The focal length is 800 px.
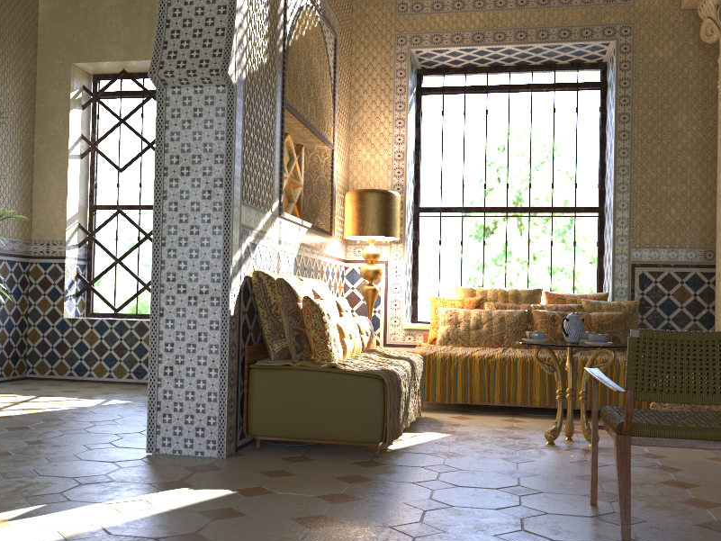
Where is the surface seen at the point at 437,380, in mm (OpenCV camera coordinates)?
(958, 1363, 9884)

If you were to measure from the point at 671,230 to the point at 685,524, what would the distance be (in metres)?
6.55

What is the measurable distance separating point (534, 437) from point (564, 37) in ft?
19.1

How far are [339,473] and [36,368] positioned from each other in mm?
7920

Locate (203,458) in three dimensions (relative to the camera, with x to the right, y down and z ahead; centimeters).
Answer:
(-129, 155, 652)

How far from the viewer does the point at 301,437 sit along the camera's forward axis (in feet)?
22.3

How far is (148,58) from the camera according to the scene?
1221 cm

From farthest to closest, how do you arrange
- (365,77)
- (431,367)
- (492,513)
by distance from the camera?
1. (365,77)
2. (431,367)
3. (492,513)

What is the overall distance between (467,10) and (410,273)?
12.6 feet

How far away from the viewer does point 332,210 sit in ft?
34.3

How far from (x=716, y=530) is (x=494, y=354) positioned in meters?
5.09

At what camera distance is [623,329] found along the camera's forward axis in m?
10.2

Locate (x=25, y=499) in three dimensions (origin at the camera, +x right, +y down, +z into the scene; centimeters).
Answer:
(-216, 148, 506)

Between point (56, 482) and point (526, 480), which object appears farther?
point (526, 480)

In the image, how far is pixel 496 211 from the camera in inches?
477

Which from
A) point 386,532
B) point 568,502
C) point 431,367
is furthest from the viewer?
point 431,367

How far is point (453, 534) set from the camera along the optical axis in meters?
4.56

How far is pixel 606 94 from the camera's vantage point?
39.1 feet

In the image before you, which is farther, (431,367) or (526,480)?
(431,367)

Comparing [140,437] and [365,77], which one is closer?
[140,437]

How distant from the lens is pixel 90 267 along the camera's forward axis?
12893 millimetres

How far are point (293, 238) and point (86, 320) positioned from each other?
5.11m

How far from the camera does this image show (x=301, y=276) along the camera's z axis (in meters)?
9.04
